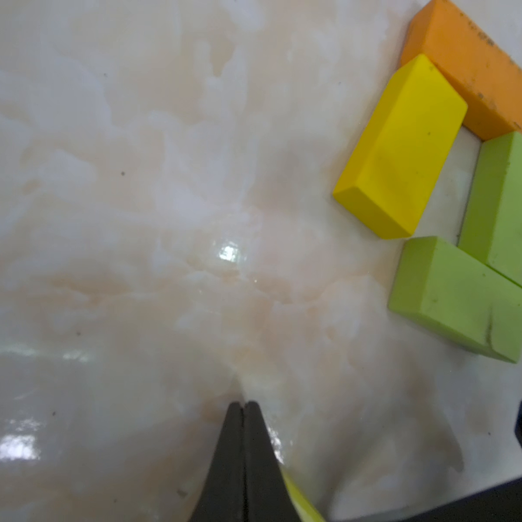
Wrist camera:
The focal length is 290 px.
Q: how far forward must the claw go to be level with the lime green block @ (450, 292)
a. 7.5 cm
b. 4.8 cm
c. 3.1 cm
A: c. 3.1 cm
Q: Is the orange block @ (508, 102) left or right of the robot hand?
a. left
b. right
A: b. right
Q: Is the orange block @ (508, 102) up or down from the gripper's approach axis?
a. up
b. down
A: a. up
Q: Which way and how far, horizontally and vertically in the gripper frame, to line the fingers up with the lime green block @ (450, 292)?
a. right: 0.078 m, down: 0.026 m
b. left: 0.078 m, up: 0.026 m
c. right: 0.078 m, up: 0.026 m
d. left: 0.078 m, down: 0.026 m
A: c. right: 0.078 m, up: 0.026 m
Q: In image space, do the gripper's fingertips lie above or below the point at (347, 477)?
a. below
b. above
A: b. above
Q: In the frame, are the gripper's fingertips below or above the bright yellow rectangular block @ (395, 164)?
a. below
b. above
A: a. below
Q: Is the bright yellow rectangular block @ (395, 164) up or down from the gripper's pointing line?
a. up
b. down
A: a. up
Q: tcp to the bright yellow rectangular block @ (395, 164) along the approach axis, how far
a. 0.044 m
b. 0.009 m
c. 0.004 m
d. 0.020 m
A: a. 0.044 m
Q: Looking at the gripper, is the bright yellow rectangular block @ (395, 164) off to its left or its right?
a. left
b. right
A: b. right
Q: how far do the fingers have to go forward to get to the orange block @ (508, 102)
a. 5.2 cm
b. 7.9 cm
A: b. 7.9 cm
